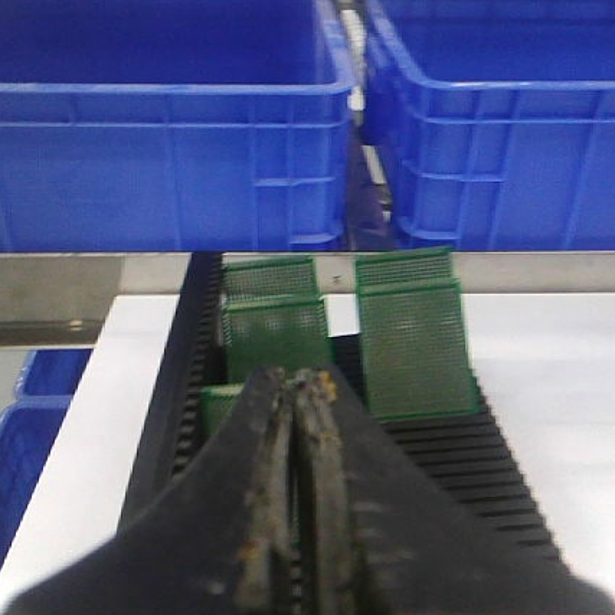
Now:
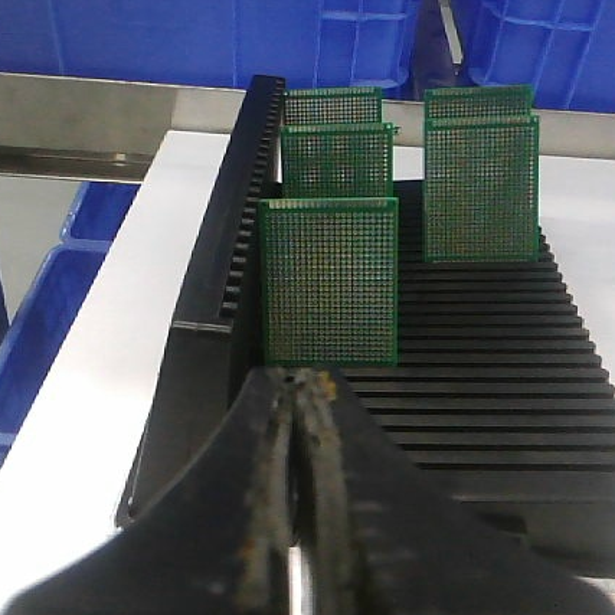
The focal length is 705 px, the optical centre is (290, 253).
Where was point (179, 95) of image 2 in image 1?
[125, 262]
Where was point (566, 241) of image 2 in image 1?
[503, 382]
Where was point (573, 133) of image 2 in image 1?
[501, 270]
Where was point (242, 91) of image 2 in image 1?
[186, 255]
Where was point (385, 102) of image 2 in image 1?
[321, 258]
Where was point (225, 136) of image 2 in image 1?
[173, 297]
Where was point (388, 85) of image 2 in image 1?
[324, 239]
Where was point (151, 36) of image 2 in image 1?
[96, 211]
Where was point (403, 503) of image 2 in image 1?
on the gripper
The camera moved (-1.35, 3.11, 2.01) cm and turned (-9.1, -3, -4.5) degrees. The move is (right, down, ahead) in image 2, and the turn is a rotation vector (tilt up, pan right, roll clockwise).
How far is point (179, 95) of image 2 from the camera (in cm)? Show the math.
Match in image 1: (125, 262)
Lens distortion: small
Corrected for the turn = (125, 262) rotated by (9.1, 3, 4.5) degrees = (166, 138)
Shift in y = 138 - 95 = 43 px
Pixels from centre = 138 - 253 = -115 px
Depth = (focal length × move down - pixels from centre × move ahead) / shift = (705 × 3.11 - (-115) × 2.01) / 43 = (2192.55 - (-231.15)) / 43 = 2423.7 / 43 = 56.4 cm
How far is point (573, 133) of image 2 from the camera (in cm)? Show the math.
Match in image 1: (501, 270)
Lens distortion: small
Corrected for the turn = (501, 270) rotated by (9.1, 3, 4.5) degrees = (546, 175)
Shift in y = 175 - 133 = 42 px
Pixels from centre = 175 - 253 = -78 px
Depth = (focal length × move down - pixels from centre × move ahead) / shift = (705 × 3.11 - (-78) × 2.01) / 42 = (2192.55 - (-156.78)) / 42 = 2349.33 / 42 = 55.9 cm
